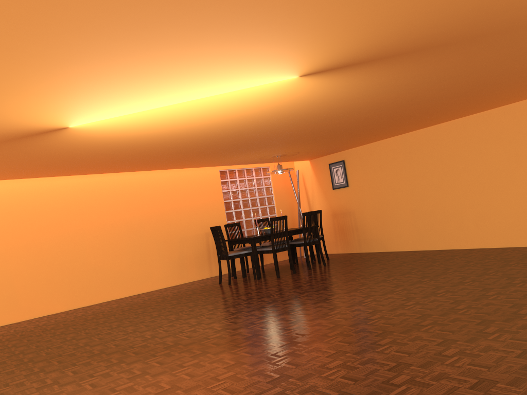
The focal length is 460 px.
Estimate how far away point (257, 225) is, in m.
6.502
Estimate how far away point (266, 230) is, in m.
6.705
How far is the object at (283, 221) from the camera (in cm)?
691.7
